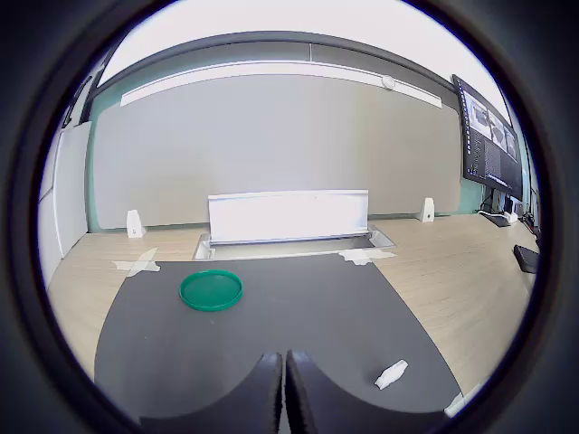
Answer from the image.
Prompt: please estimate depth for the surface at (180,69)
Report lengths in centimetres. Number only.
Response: 39.5

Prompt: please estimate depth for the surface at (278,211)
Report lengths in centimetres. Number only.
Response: 48.9

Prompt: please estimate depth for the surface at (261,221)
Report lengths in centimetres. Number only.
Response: 48.7

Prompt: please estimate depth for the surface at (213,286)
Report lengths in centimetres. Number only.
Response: 32.0

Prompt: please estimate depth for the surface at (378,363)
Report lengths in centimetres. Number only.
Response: 19.3

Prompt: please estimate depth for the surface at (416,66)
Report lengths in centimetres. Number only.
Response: 43.0

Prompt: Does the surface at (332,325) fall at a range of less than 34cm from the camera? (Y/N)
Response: Y

